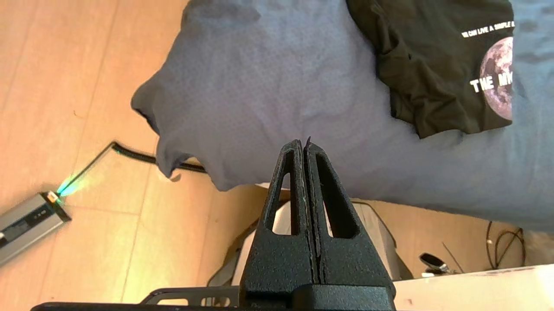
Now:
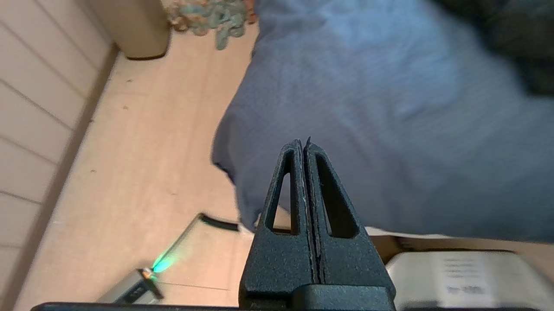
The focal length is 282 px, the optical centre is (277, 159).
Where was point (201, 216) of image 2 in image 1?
[114, 145]
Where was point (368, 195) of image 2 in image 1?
[268, 171]
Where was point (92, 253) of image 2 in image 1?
out of view
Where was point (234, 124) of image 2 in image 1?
[161, 95]
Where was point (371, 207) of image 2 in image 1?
[269, 178]
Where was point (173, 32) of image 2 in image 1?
out of view
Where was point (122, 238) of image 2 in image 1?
[17, 159]
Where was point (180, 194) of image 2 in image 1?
[89, 119]
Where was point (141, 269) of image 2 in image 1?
[44, 193]
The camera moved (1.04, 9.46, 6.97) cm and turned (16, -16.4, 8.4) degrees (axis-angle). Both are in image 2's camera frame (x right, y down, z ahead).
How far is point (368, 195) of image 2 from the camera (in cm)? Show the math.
Match in image 1: (268, 171)
Lens distortion: small
Without the rotation = (268, 171) rotated by (-16, 16.4, -8.4) degrees = (361, 250)
Shift in y = 250 - 195 = 55 px
Pixels from centre = 250 - 159 = 91 px
Depth = (focal length * move down - pixels from centre * move ahead) / shift = (282 * 9.46 - 91 * 6.97) / 55 = (2667.72 - 634.27) / 55 = 2033.45 / 55 = 37.0 cm
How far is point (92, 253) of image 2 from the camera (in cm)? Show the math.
Match in image 1: out of view, so can't triangulate
Estimated depth ~ 90.6 cm
